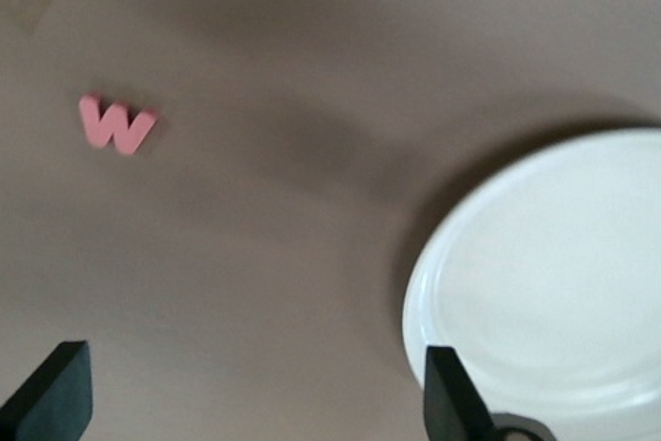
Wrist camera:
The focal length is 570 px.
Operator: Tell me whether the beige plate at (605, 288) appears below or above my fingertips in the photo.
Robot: In the photo, the beige plate at (605, 288) is above the fingertips.
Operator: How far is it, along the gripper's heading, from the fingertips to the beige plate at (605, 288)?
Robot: I'd say 129mm.
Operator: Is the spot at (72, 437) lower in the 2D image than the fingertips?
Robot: Yes.
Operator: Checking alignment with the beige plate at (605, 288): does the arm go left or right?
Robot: Right for the beige plate at (605, 288).
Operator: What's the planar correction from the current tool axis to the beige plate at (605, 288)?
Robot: Go 173mm right and 28mm down.
